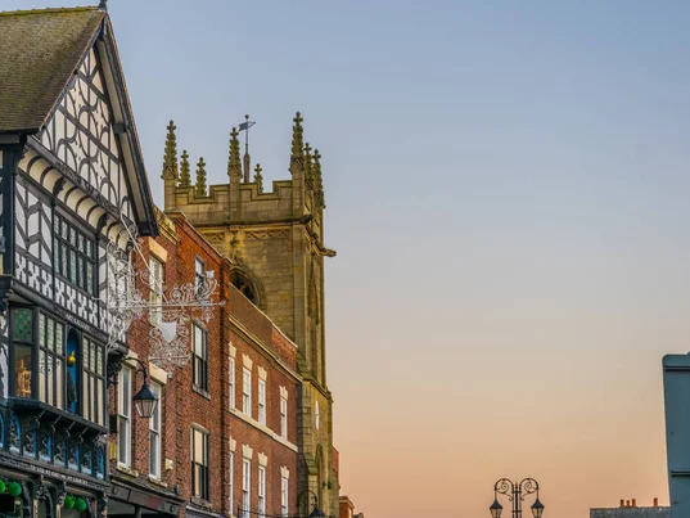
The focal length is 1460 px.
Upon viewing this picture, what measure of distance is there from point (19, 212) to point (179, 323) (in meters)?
10.7

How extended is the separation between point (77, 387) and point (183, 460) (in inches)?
355

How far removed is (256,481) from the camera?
44.3 metres

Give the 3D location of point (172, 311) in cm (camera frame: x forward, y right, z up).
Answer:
(3415, -402, -123)

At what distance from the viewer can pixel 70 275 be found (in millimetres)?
26607

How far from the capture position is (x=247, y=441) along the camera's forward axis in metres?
43.1

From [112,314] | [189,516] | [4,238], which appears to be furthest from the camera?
[189,516]

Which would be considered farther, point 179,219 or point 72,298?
point 179,219

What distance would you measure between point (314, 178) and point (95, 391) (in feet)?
132

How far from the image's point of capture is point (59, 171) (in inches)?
1005

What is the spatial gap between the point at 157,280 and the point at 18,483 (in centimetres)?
1026

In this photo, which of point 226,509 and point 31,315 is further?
point 226,509

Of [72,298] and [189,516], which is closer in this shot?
[72,298]

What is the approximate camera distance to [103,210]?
1109 inches

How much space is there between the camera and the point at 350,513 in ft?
261

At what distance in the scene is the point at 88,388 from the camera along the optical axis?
27.1 metres

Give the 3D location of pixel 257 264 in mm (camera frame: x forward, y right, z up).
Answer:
(63780, -3806, -224)

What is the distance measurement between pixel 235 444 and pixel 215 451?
277 centimetres

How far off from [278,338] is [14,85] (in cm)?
2500

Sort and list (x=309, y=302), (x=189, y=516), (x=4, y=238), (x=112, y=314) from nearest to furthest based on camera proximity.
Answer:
(x=4, y=238)
(x=112, y=314)
(x=189, y=516)
(x=309, y=302)

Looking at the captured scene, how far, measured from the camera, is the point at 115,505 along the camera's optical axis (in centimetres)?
3079

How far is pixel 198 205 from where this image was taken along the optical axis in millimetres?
64935

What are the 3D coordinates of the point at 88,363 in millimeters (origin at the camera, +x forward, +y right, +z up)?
(27139, -4764, -1929)
